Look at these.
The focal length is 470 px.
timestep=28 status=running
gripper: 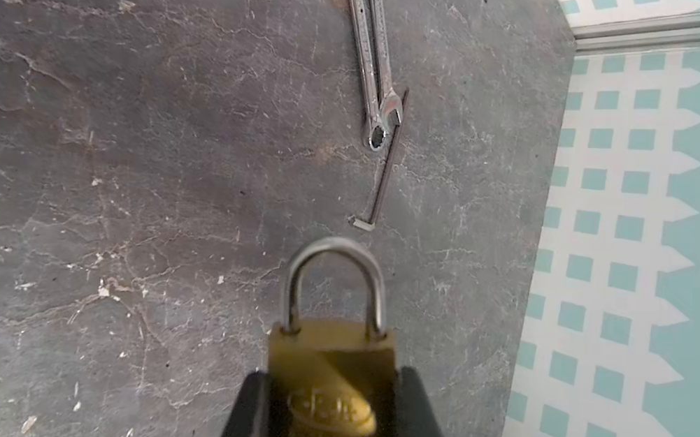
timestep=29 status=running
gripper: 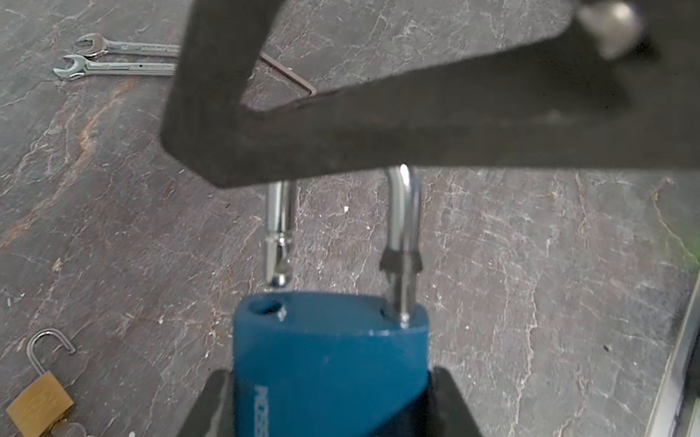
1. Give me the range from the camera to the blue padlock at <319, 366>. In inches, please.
3.6
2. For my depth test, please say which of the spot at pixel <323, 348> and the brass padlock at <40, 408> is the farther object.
brass padlock at <40, 408>
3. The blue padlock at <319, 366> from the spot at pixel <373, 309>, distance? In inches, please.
0.6
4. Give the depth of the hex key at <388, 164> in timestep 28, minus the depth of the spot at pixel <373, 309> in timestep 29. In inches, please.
10.8
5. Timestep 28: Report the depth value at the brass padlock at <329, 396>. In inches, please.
3.5
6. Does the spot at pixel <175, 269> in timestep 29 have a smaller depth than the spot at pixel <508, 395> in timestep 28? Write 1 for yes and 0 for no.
1
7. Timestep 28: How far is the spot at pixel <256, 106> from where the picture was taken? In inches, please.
10.6
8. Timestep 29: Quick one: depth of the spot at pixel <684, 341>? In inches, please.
13.3
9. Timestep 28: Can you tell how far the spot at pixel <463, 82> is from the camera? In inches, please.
17.9
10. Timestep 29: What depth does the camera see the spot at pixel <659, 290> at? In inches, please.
13.9
